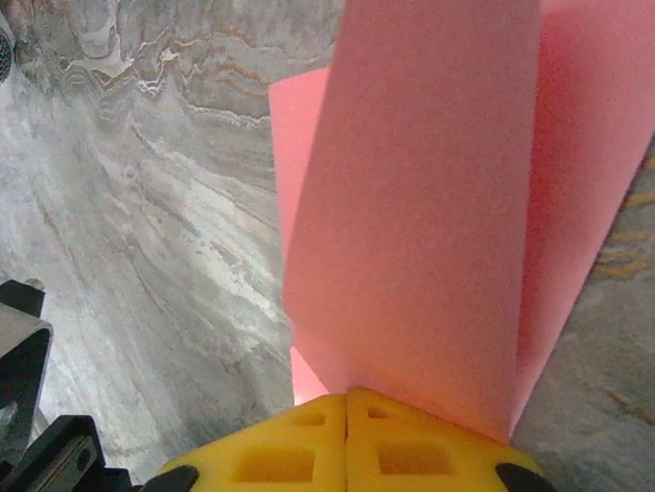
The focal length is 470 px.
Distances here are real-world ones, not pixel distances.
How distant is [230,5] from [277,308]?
0.072 m

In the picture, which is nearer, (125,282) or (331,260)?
(331,260)

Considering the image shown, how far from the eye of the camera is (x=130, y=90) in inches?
6.30

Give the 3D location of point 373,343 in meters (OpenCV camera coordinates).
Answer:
(0.008, 0.017, 0.082)

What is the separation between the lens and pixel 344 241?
81 millimetres

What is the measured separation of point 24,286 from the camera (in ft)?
0.349

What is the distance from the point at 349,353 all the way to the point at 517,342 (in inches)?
1.33

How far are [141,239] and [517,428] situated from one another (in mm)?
147

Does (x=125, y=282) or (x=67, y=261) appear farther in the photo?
(x=67, y=261)

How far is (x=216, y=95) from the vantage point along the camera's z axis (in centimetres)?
11.8

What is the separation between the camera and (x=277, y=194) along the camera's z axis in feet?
0.348

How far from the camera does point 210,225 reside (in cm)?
13.2

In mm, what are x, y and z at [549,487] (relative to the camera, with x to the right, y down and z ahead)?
(28, 30, 58)

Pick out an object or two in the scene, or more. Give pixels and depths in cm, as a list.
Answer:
- paper (426, 189): 6.6 cm

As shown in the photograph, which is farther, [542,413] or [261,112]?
[261,112]

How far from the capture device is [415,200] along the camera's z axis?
0.068 metres

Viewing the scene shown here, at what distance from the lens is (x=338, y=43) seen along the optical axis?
2.83 inches

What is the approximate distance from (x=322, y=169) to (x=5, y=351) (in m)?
0.068
